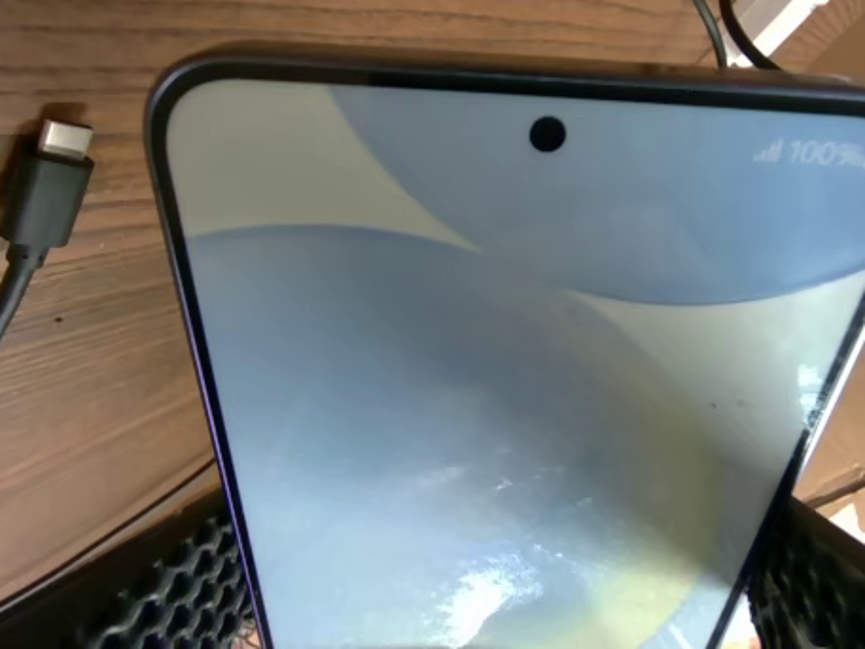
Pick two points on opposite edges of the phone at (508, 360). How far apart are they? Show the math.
Physical size ≈ 7.7 cm
Opposite edges: (191, 346), (847, 375)
Size in pixels = sqrt((847 - 191)^2 + (375 - 346)^2) = 657 px
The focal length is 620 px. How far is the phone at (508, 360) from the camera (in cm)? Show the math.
Depth = focal length * physical size / size in pixels = 620 * 7.7 / 657 = 7.3 cm
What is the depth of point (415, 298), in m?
0.068
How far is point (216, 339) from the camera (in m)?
0.071
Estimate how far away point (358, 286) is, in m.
0.068
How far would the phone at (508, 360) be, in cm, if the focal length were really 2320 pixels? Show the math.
Depth = focal length * physical size / size in pixels = 2320 * 7.7 / 657 = 27.2 cm
